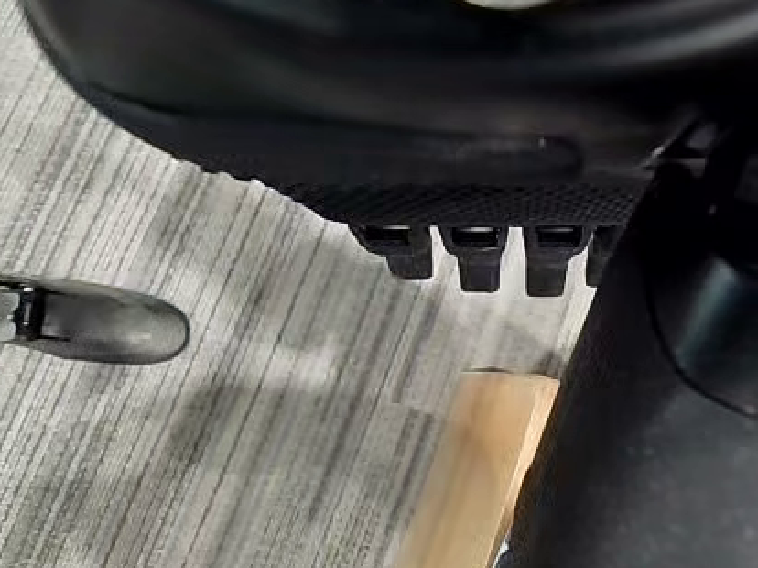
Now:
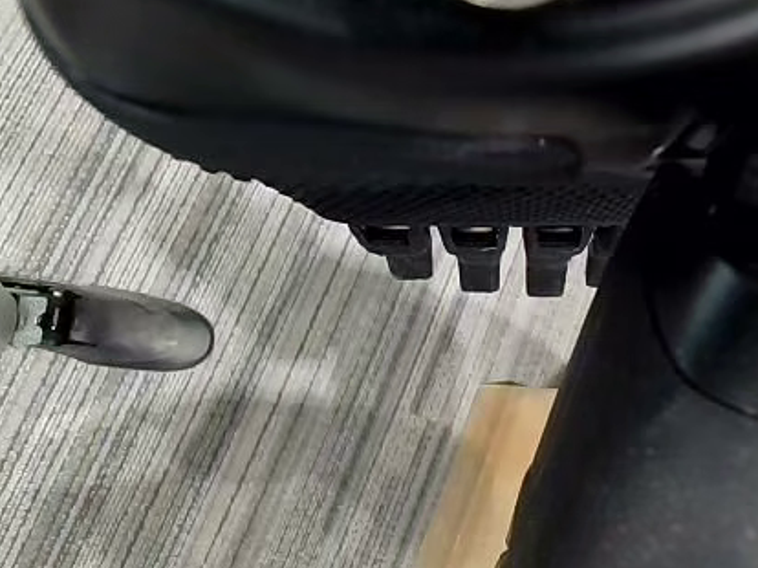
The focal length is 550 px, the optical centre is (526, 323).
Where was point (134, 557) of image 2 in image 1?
[118, 550]
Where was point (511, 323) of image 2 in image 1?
[492, 309]
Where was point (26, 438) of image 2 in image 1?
[4, 434]
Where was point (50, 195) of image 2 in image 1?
[18, 190]
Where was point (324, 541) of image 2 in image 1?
[309, 530]
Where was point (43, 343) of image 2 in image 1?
[16, 339]
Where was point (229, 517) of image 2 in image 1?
[213, 508]
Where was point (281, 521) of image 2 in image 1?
[264, 512]
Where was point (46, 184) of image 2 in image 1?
[14, 179]
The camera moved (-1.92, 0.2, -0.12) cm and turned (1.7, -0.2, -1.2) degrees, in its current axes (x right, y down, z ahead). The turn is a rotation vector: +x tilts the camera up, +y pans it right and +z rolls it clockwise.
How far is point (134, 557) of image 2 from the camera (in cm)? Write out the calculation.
Same point in image 1: (118, 550)
Lens distortion: small
Corrected for the turn = (118, 550) rotated by (-1.7, 0.2, 1.2) degrees = (111, 560)
Parallax in x = 111 - 134 = -23 px
Pixels from centre = 111 - 526 = -415 px
Depth = (focal length · move right - pixels from centre · move ahead) / parallax = (550 · (-1.92) - (-415) · (-0.12)) / (-23) = (-1056 - 49.8) / (-23) = -1105.8 / (-23) = 48.1 cm
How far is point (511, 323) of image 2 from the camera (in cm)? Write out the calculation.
Same point in image 1: (492, 309)
Lens distortion: small
Corrected for the turn = (492, 309) rotated by (-1.7, 0.2, 1.2) degrees = (494, 325)
Parallax in x = 494 - 511 = -17 px
Pixels from centre = 494 - 526 = -32 px
Depth = (focal length · move right - pixels from centre · move ahead) / parallax = (550 · (-1.92) - (-32) · (-0.12)) / (-17) = (-1056 - 3.84) / (-17) = -1059.84 / (-17) = 62.3 cm
